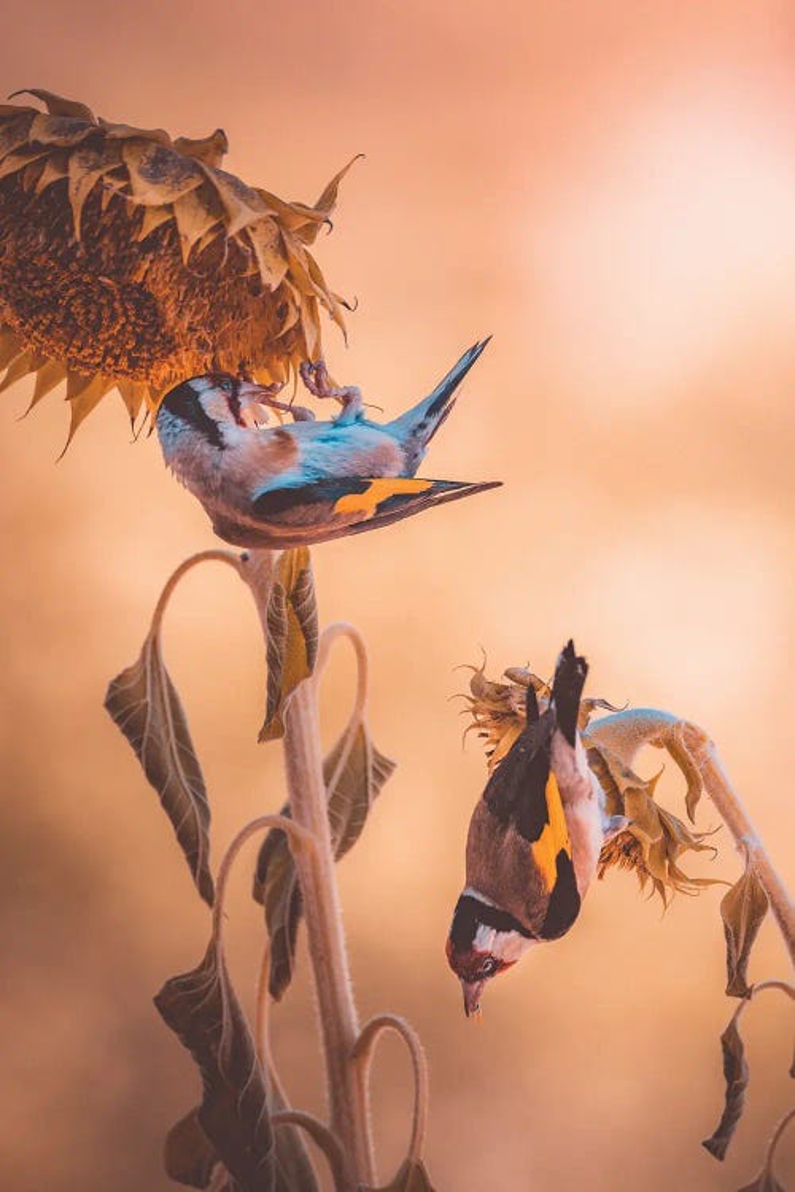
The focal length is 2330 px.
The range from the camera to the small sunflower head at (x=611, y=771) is 79.7 centimeters.
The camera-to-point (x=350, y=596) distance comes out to 115.5 centimeters.
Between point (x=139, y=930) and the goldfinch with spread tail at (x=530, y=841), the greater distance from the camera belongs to point (x=139, y=930).
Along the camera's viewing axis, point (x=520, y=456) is 114.9 centimeters out.
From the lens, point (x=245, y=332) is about 78.9 centimeters away.
